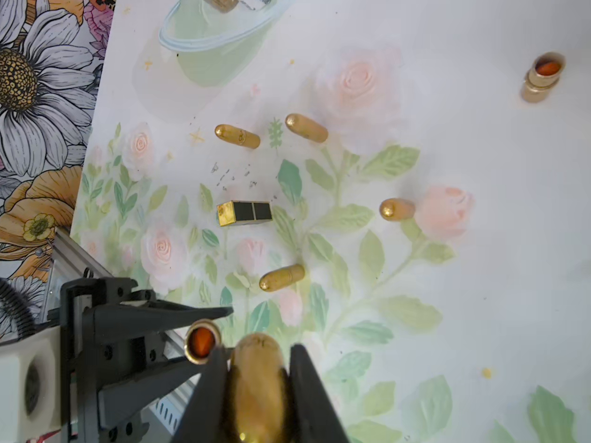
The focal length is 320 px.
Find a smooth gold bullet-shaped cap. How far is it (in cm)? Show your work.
Position in the image: (257, 392)
Opposite edges: (230, 390), (286, 390)
Apparent size = 286 − 230 = 56 px
Actual size ≈ 1.4 cm
Depth = focal length × actual size ÷ apparent size = 320 × 1.4 ÷ 56 = 8.0 cm
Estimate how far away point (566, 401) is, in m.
0.24
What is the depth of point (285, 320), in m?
0.38
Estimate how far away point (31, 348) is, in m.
0.14
